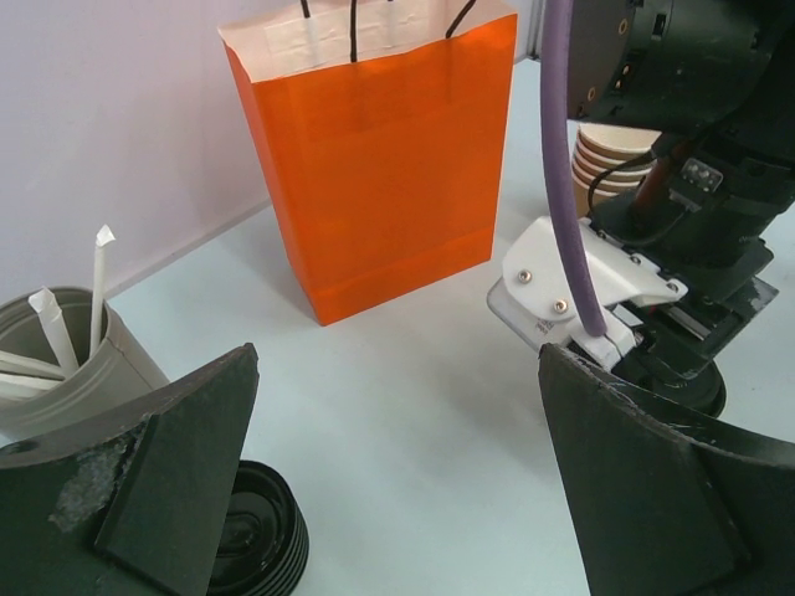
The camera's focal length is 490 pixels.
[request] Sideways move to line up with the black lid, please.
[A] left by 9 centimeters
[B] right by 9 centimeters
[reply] [A]
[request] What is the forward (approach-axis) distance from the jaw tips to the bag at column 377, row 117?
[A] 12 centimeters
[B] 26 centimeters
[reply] [B]
